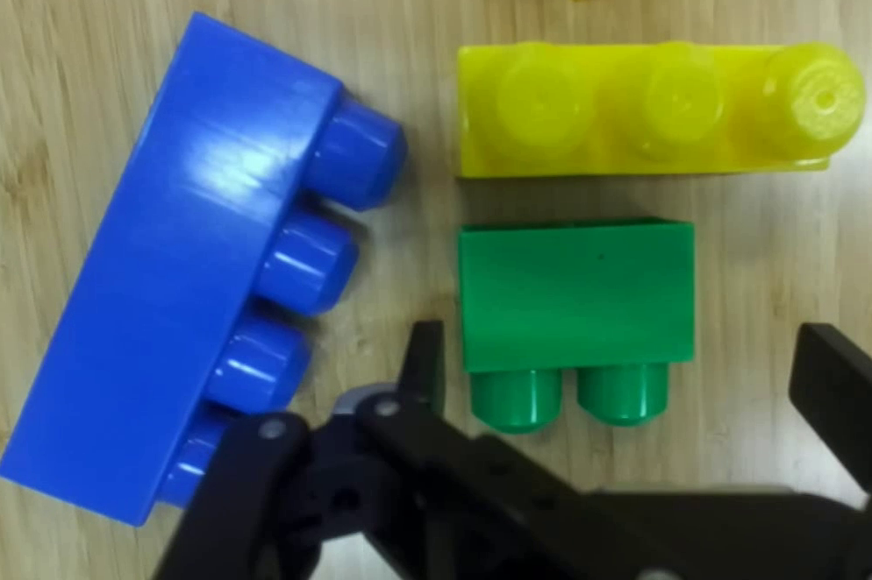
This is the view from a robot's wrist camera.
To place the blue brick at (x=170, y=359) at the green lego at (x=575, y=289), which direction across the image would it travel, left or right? right
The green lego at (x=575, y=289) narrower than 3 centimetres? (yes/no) no
